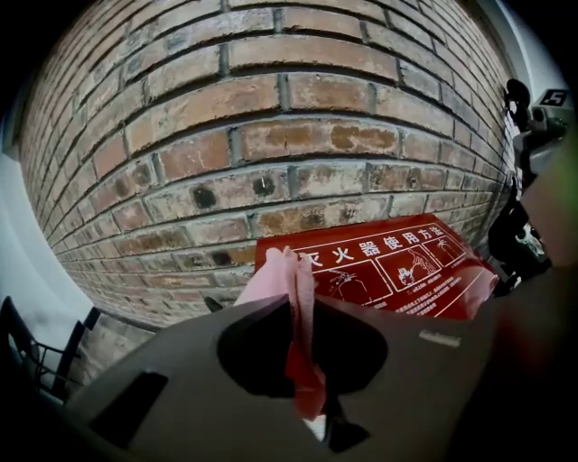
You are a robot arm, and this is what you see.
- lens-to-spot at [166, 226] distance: 18.7 centimeters
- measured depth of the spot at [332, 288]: 12.7 centimeters
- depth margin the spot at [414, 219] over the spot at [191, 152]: 6.4 centimeters
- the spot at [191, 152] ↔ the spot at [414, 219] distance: 37.8 centimeters
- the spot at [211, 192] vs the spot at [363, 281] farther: The spot at [211, 192]
